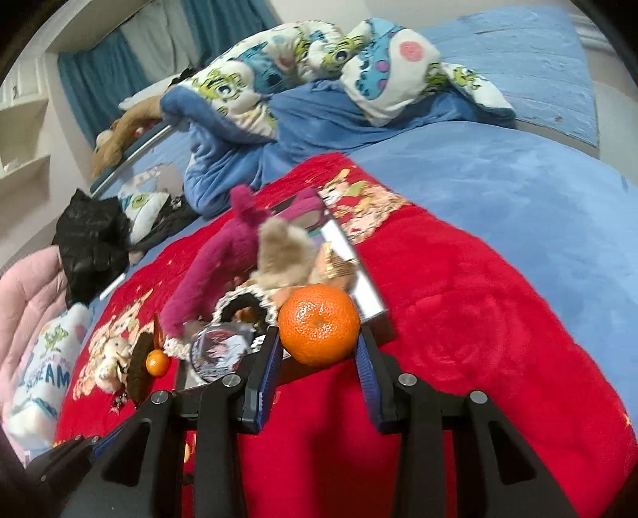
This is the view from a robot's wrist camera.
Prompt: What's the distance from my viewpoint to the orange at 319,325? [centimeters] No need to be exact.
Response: About 10 centimeters.

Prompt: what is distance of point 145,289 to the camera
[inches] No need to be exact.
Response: About 22 inches.

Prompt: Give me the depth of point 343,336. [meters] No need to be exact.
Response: About 0.10 meters.

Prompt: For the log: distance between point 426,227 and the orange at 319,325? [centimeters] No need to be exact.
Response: About 21 centimeters.

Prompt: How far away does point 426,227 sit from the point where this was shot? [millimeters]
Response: About 256 millimeters.

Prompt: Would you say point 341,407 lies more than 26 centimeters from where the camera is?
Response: Nope.

